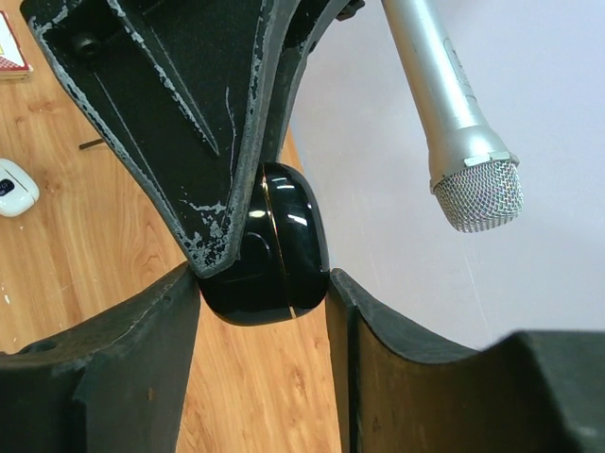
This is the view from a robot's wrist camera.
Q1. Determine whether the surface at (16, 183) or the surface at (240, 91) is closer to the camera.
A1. The surface at (240, 91) is nearer the lens.

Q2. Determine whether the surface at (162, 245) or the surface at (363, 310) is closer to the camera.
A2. The surface at (363, 310) is nearer the lens.

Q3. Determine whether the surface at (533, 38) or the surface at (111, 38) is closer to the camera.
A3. The surface at (111, 38) is nearer the lens.

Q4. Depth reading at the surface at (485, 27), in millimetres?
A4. 539 mm or so.

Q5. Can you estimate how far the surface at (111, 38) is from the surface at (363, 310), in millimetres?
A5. Looks like 98 mm.

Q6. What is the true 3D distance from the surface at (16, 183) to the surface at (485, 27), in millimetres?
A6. About 581 mm apart.

